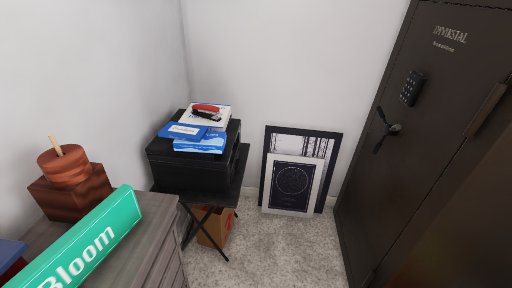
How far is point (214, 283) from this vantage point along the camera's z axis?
1329mm

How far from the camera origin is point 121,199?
43.7 centimetres

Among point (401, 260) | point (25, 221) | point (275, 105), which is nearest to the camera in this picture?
point (25, 221)

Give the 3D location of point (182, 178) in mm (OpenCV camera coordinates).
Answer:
(-310, 146, 978)

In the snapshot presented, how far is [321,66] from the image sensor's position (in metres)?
1.272

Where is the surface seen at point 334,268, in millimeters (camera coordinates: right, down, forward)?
(489, 775, 1441)

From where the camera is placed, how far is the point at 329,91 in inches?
52.98

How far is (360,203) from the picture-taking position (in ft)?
4.311

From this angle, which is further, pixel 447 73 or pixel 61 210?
pixel 447 73

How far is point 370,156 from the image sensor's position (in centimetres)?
125.0

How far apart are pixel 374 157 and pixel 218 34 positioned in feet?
3.431

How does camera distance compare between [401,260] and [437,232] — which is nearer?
[437,232]

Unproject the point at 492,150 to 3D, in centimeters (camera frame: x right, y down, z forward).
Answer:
(59.7, 1.6, 58.4)

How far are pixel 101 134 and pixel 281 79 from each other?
0.945 m

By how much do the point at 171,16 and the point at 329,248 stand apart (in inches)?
64.56

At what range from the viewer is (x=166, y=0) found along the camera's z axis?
102.2 cm

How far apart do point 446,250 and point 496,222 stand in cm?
18.2

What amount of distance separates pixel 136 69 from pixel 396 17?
119.1 centimetres

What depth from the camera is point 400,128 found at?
0.901m

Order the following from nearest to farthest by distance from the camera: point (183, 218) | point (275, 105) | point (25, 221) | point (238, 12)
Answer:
point (25, 221)
point (238, 12)
point (275, 105)
point (183, 218)

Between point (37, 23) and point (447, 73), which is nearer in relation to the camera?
point (37, 23)

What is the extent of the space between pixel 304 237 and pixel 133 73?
1421 mm

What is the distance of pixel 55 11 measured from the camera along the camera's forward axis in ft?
1.725
